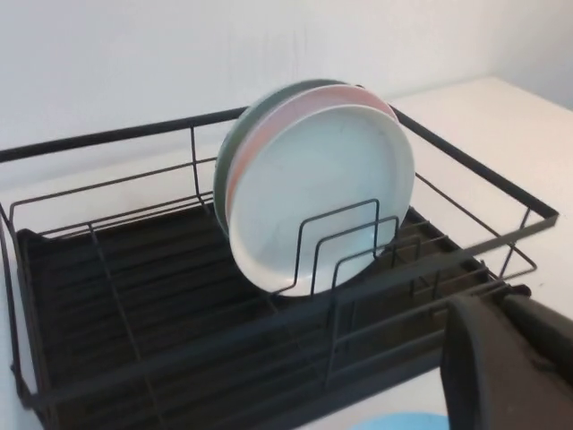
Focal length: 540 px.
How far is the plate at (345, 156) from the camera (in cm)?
46.4
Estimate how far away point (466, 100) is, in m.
0.900
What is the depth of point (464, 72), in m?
0.953
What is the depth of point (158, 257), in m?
0.603
